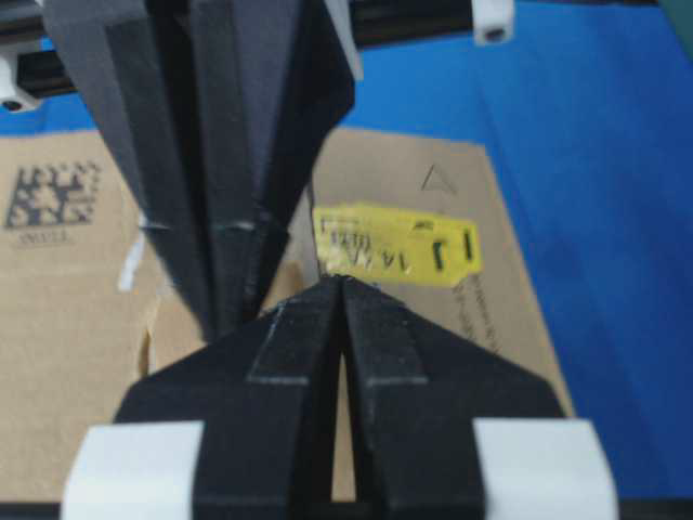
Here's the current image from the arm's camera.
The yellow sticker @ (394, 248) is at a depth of 25 cm.
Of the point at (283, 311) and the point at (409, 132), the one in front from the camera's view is the point at (283, 311).
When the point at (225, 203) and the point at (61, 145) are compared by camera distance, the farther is the point at (61, 145).
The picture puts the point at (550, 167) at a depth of 44 cm.
